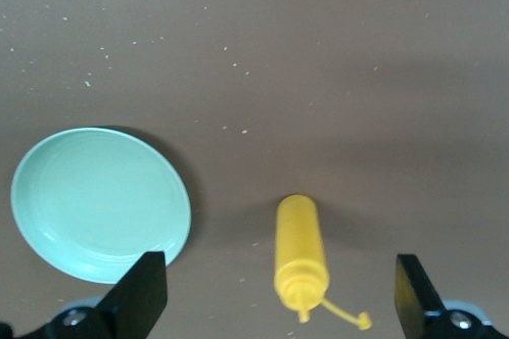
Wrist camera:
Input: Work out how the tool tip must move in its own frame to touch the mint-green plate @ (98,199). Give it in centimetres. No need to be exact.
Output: It's 24 centimetres left, 7 centimetres down and 30 centimetres forward.
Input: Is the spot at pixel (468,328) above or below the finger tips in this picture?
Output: The spot at pixel (468,328) appears below the finger tips in the picture.
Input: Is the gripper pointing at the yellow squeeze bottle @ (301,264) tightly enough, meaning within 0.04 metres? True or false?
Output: false
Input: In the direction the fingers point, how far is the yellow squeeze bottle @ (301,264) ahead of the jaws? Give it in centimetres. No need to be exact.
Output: 18 centimetres ahead.
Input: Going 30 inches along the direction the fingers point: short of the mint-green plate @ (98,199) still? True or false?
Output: false
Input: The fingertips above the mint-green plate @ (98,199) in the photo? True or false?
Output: False.
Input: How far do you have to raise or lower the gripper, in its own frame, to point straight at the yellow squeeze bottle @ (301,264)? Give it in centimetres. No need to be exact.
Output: It's 9 centimetres down in the gripper's frame.
